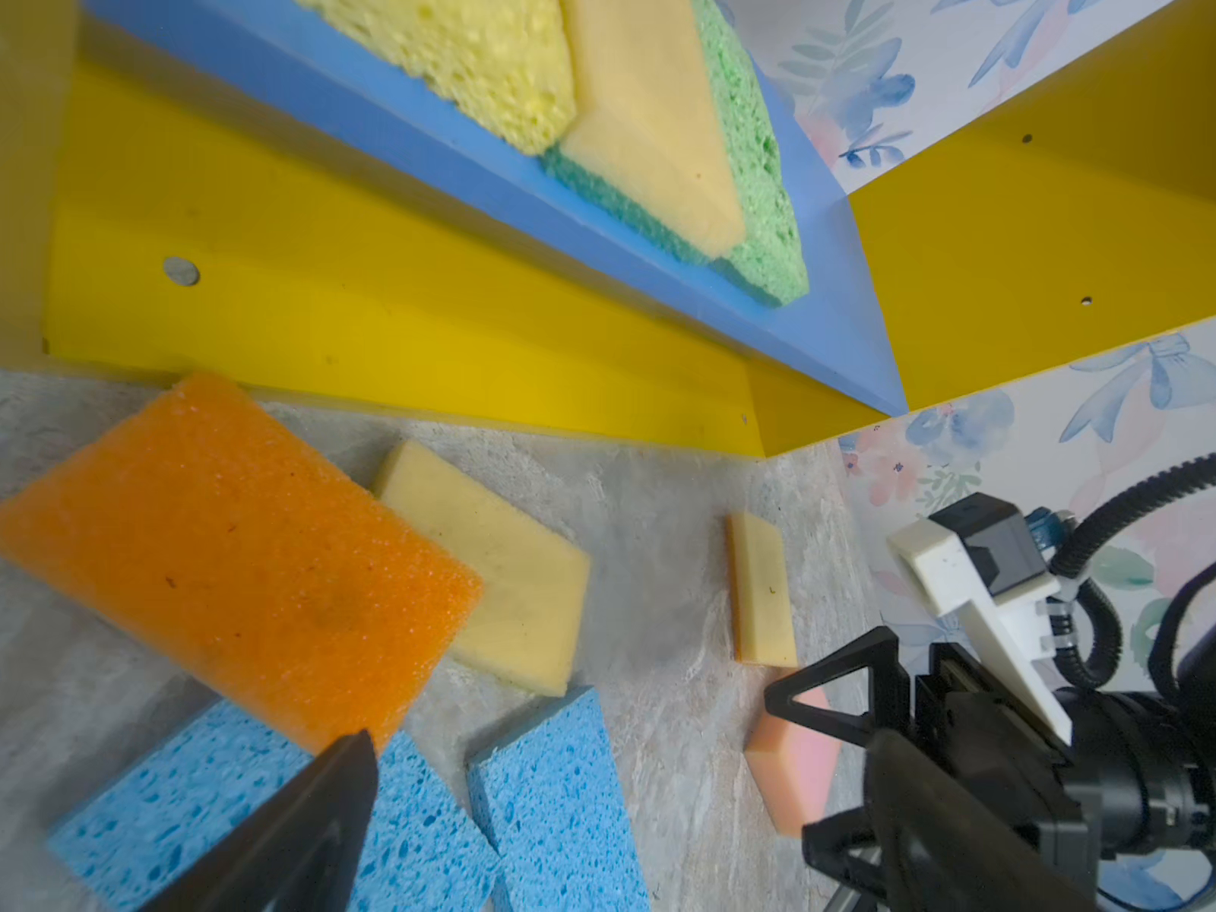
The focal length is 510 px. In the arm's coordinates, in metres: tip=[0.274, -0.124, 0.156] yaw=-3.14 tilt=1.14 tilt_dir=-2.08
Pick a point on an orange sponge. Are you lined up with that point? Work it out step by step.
Orange sponge: at (197, 524)
Spot straight below the gripper: (320, 751)
Error right in the image ≈ -0.057 m
Error up in the image ≈ 0.058 m
Image right, in the arm's axes = (cos(yaw), sin(yaw)) = (cos(-3.14), sin(-3.14)) = (-1.000, -0.002)
Image up, in the arm's axes = (-sin(yaw), cos(yaw)) = (0.002, -1.000)
Move = error right * image right + error up * image up = -0.057 * (-1.000, -0.002) + 0.058 * (0.002, -1.000) = (0.057, -0.058) m
Goal = tip + move = (0.274, -0.124) + (0.057, -0.058) = (0.331, -0.182) m
Distance to move = sqrt(0.057^2 + (-0.058)^2) = 0.081 m
Lined up (within 0.02 m)? 0.081 >= 0.02, so no
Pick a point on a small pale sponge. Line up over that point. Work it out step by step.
Small pale sponge: at (790, 755)
Spot straight below the gripper: (320, 751)
Error right in the image ≈ 0.316 m
Error up in the image ≈ -0.011 m
Image right, in the arm's axes = (cos(yaw), sin(yaw)) = (cos(-3.14), sin(-3.14)) = (-1.000, -0.002)
Image up, in the arm's axes = (-sin(yaw), cos(yaw)) = (0.002, -1.000)
Move = error right * image right + error up * image up = 0.316 * (-1.000, -0.002) + (-0.011) * (0.002, -1.000) = (-0.316, 0.010) m
Goal = tip + move = (0.274, -0.124) + (-0.316, 0.010) = (-0.042, -0.114) m
Distance to move = sqrt((-0.316)^2 + 0.010^2) = 0.316 m
Lined up before moving (within 0.02 m)? 0.316 >= 0.02, so no
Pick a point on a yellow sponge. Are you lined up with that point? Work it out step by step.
Yellow sponge: at (486, 52)
Spot straight below the gripper: (320, 751)
Error right in the image ≈ -0.053 m, after correcting for the viewing angle (in raw pixels, the point is right of the landing spot)
Error up in the image ≈ 0.116 m
Image right, in the arm's axes = (cos(yaw), sin(yaw)) = (cos(-3.14), sin(-3.14)) = (-1.000, -0.002)
Image up, in the arm's axes = (-sin(yaw), cos(yaw)) = (0.002, -1.000)
Move = error right * image right + error up * image up = -0.053 * (-1.000, -0.002) + 0.116 * (0.002, -1.000) = (0.053, -0.116) m
Goal = tip + move = (0.274, -0.124) + (0.053, -0.116) = (0.327, -0.240) m
Distance to move = sqrt(0.053^2 + (-0.116)^2) = 0.128 m
Lined up (within 0.02 m)? 0.128 >= 0.02, so no
